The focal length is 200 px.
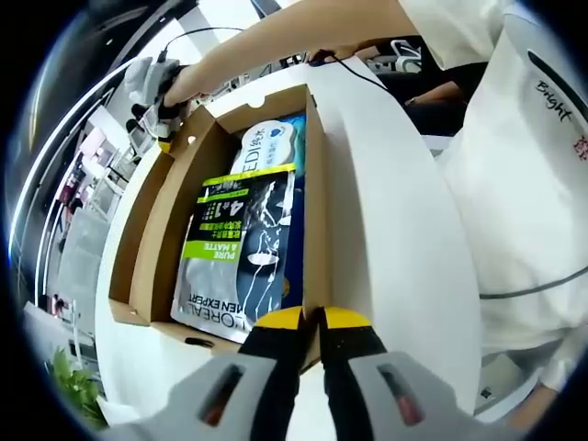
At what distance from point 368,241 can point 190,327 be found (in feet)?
0.635

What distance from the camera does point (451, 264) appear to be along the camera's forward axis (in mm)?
147

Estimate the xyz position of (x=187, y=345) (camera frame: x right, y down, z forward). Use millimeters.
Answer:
(-165, 169, 192)

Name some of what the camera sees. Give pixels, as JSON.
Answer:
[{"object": "lid", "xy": [152, 230]}, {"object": "brown shoe box", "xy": [312, 184]}]

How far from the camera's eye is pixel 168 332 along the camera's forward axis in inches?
4.43

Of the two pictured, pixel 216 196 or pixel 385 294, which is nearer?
pixel 385 294

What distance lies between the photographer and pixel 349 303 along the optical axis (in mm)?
167

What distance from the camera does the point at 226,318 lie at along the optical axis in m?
0.130

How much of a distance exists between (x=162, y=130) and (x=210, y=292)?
26.5 centimetres

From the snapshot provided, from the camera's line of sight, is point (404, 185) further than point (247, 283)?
Yes

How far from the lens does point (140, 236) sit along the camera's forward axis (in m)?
0.233

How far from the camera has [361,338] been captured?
0.074 meters

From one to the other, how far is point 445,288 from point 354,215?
0.123 meters

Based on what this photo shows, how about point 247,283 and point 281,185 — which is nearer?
point 247,283

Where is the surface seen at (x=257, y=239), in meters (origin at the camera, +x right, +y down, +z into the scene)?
(-0.040, 0.013, 0.155)

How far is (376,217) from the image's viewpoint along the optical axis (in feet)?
0.644

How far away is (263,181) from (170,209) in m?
0.111

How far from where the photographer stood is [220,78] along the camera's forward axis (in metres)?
0.187
